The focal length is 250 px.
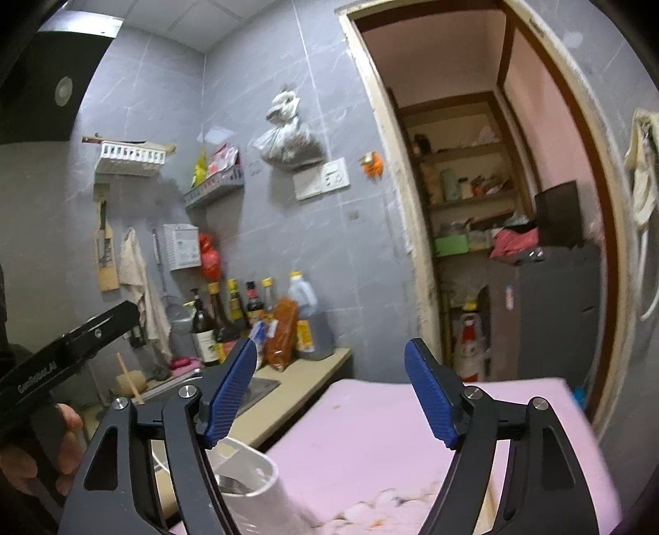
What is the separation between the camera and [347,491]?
0.729 feet

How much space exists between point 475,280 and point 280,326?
158.6 cm

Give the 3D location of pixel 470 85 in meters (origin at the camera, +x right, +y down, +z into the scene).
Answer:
(1.123, -1.482, 1.318)

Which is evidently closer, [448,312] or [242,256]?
[242,256]

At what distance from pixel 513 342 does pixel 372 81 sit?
3.774ft

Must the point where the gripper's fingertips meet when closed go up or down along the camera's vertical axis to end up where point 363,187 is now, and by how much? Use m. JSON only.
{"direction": "up", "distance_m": 0.273}

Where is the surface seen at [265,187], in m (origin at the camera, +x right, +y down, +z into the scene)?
(-0.206, -0.293, 0.799)

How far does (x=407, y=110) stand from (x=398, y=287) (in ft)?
5.578

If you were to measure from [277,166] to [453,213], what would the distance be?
147.1 centimetres

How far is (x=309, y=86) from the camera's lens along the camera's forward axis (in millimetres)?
675

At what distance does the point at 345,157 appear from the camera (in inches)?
26.21

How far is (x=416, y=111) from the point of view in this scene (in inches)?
63.45

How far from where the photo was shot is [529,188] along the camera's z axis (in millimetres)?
1282

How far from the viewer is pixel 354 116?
24.93 inches

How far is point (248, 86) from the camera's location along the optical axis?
78.5 centimetres

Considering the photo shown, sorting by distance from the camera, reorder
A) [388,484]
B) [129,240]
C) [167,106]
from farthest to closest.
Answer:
[167,106] → [129,240] → [388,484]

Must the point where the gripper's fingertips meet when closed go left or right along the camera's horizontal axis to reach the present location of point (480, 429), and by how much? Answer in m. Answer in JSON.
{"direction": "right", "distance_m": 0.045}

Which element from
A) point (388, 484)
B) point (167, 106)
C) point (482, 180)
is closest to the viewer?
point (388, 484)

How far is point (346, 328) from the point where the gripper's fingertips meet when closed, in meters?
0.623

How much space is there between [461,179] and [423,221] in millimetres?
1372

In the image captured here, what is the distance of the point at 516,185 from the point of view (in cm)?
138.4

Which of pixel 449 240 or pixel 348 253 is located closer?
pixel 348 253

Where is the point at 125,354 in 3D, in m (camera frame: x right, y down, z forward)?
(-0.626, 0.250, 0.574)

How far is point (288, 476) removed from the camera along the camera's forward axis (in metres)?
0.262

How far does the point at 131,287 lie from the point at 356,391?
71.1 centimetres

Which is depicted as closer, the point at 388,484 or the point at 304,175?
the point at 388,484

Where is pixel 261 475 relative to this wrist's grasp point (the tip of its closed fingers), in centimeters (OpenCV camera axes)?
(-6.7, 16.6, 6.0)
